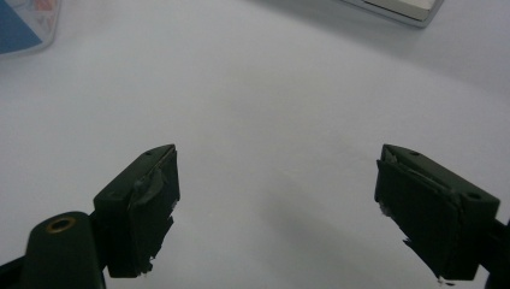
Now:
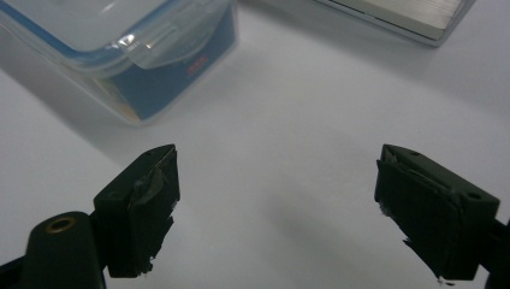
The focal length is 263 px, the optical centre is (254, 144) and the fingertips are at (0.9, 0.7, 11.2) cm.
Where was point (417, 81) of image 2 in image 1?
[407, 60]
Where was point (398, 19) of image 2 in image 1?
[383, 1]
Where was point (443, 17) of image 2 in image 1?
out of view
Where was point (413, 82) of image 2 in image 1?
[400, 61]
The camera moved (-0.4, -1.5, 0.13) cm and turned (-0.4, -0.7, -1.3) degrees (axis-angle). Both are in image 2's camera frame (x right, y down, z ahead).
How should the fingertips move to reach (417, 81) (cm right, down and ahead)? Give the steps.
Same point in image 1: (407, 60)
Lens distortion: small
With the camera's turn undone = (407, 60) rotated by (0.4, 0.7, 1.3) degrees = (414, 61)
Shift in y = 61 − 81 = -20 px
Pixels from centre = 61 − 144 = -83 px
Depth = (focal length × move down − pixels from centre × move ahead) ÷ shift = (263 × (-1.5) − (-83) × 0.13) ÷ (-20) = (-394.5 − (-10.79)) ÷ (-20) = -383.71 ÷ (-20) = 19.2 cm
Right of the camera ≈ 12.1 cm
Down from the camera ≈ -4.6 cm
From the fingertips = (right, down, depth) − fingertips = (12.1, -4.6, 19.2) − (0.9, 0.7, 11.2) = (11.2, -5.3, 8.0) cm
Would the fingertips close on that exact spot? no
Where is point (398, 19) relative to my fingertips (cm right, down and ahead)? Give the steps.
Same point in image 1: (383, 1)
Lens distortion: small
With the camera's turn undone = (383, 1) rotated by (0.4, 0.7, 1.3) degrees = (391, 1)
Shift in y = 1 − 19 = -18 px
Pixels from centre = 1 − 144 = -143 px
Depth = (focal length × move down − pixels from centre × move ahead) ÷ shift = (263 × (-1.5) − (-143) × 0.13) ÷ (-18) = (-394.5 − (-18.59)) ÷ (-18) = -375.91 ÷ (-18) = 20.9 cm
Right of the camera ≈ 11.7 cm
Down from the camera ≈ -10.0 cm
From the fingertips = (right, down, depth) − fingertips = (11.7, -10.0, 20.9) − (0.9, 0.7, 11.2) = (10.8, -10.7, 9.7) cm
Would the fingertips close on that exact spot? no
